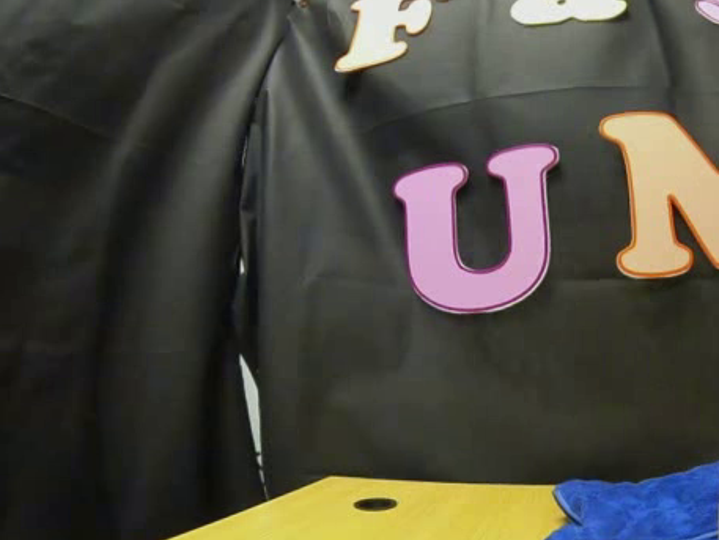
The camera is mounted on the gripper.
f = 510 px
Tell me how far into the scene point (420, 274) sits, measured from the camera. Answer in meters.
0.815 m

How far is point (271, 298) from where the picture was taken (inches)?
34.1 in

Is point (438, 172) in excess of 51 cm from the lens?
yes

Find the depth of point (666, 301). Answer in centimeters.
63.4 cm

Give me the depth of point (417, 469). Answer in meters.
0.733 m

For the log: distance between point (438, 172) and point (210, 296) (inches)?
18.0 in

